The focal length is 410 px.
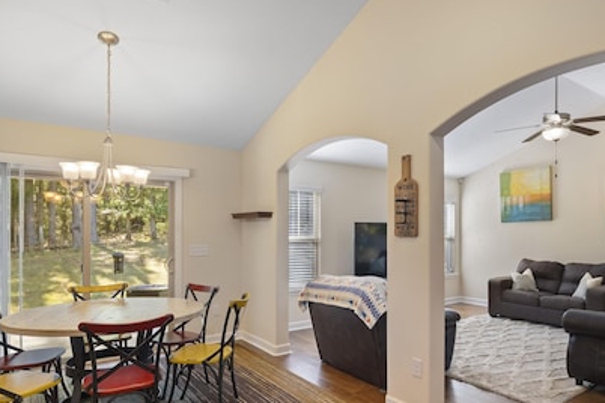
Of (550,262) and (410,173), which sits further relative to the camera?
(550,262)

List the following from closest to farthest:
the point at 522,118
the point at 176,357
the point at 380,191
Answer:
the point at 176,357 < the point at 522,118 < the point at 380,191

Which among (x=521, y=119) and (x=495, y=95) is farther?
(x=521, y=119)

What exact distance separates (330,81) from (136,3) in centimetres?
164

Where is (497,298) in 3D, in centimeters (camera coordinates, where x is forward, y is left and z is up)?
(622, -318, -158)

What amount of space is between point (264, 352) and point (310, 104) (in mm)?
2850

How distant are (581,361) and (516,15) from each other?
9.31ft

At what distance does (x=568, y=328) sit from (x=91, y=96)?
16.0 feet

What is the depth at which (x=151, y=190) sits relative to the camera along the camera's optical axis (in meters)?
5.14

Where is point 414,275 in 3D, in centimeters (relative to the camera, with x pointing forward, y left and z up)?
(294, -84, -56)

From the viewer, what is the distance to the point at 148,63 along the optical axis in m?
3.92

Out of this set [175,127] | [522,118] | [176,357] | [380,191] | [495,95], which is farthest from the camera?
[380,191]

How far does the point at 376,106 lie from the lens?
3415 mm

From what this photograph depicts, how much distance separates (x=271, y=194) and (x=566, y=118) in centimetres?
352

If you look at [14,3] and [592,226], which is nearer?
[14,3]

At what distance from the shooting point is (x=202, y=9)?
338cm

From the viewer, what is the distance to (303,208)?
20.8ft

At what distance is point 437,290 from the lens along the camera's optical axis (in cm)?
285

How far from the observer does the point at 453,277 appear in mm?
8064

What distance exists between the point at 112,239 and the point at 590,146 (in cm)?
698

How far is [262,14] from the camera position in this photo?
138 inches

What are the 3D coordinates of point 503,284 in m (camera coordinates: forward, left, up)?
(6.21, -3.27, -1.36)

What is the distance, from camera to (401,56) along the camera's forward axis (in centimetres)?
322
